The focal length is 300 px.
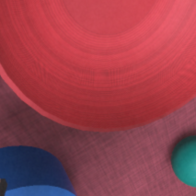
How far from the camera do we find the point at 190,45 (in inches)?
9.46

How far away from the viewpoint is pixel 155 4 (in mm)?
232

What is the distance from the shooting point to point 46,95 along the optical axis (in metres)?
0.192

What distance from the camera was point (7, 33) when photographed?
0.565 ft

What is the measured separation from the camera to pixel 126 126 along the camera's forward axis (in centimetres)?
21.7

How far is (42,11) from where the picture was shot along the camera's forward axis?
19.6 cm

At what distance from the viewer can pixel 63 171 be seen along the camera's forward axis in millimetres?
255
